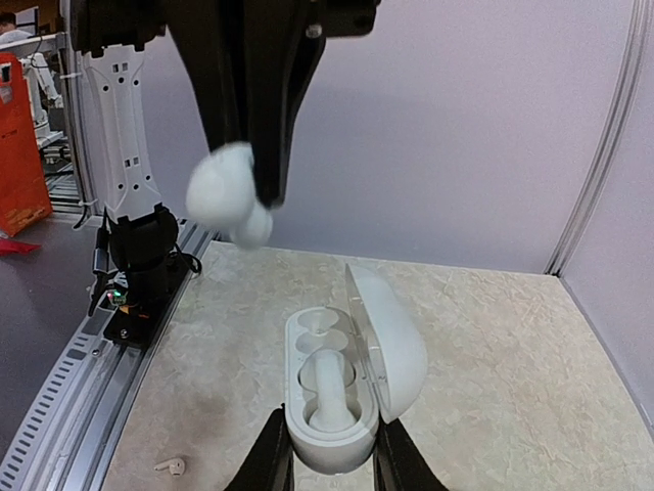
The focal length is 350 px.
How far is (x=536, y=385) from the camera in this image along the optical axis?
0.399 metres

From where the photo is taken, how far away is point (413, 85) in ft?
1.642

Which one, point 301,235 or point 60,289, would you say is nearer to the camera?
point 60,289

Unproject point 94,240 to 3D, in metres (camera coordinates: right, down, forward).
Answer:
(-0.436, -0.006, 0.550)

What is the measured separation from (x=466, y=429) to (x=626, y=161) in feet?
1.827

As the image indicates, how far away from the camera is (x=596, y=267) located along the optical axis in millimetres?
550

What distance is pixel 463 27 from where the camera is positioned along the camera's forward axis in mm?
443

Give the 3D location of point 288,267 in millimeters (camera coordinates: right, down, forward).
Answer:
(-65, 38, 567)

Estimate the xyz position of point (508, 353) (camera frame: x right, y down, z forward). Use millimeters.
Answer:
(263, 160, 447)

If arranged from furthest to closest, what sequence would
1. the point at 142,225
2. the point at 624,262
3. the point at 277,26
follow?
the point at 624,262 → the point at 142,225 → the point at 277,26

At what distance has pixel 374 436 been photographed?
0.248 feet

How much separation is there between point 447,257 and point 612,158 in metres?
0.406

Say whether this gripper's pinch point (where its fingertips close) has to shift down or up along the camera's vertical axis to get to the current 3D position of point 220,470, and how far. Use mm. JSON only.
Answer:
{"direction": "down", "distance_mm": 167}

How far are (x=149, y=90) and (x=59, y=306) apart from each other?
383 millimetres

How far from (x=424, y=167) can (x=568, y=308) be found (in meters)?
0.386

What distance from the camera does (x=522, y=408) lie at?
0.367 meters

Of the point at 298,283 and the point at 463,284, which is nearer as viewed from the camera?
the point at 298,283

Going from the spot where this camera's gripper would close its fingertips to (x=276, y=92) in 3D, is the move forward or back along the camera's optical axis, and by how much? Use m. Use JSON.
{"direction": "back", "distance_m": 0.017}

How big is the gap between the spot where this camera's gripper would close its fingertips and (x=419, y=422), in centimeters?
31.5

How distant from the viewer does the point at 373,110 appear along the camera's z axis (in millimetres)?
527

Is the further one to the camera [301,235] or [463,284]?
[301,235]

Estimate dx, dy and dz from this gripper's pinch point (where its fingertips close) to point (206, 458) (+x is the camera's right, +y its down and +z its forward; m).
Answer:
(-0.122, 0.160, 0.194)

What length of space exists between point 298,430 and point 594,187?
73.9 centimetres

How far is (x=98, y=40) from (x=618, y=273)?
83.0 centimetres

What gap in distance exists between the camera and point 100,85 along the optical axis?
0.270 metres

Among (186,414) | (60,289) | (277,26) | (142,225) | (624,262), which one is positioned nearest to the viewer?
(277,26)

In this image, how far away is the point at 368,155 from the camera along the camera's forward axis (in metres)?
0.569
